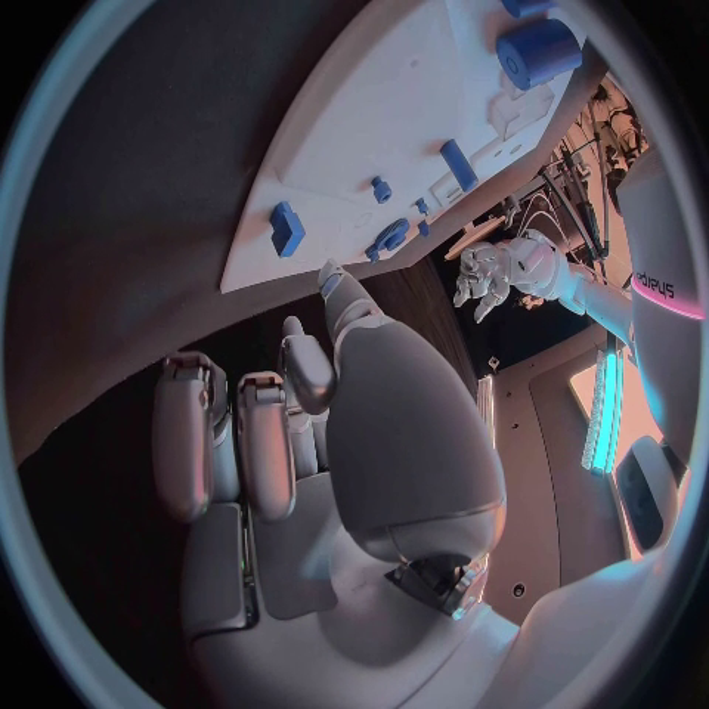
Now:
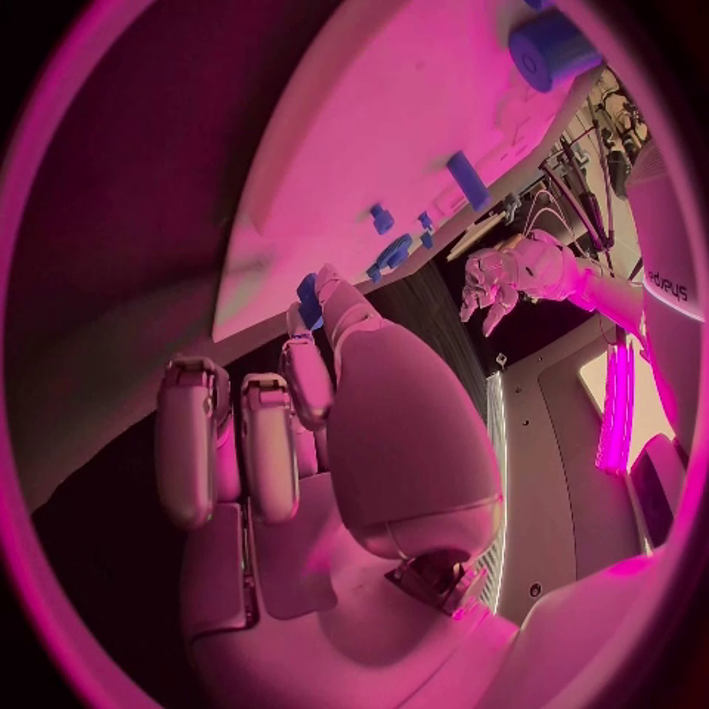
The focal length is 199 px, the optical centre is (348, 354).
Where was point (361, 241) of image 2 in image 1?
[361, 214]
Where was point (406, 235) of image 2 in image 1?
[404, 219]
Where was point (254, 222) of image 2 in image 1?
[277, 173]
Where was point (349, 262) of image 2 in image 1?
[350, 238]
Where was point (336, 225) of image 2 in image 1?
[341, 189]
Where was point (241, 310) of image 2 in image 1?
[250, 263]
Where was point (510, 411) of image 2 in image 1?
[500, 414]
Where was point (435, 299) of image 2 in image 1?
[431, 296]
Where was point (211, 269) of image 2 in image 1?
[231, 214]
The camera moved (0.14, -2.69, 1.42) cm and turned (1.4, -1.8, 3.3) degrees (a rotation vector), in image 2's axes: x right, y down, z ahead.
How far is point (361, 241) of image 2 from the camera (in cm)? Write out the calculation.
Match in image 1: (361, 214)
Lens distortion: too large to triangulate
Estimated depth: about 18.5 cm
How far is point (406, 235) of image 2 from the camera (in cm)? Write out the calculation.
Match in image 1: (404, 219)
Lens distortion: too large to triangulate
Estimated depth: about 25.3 cm
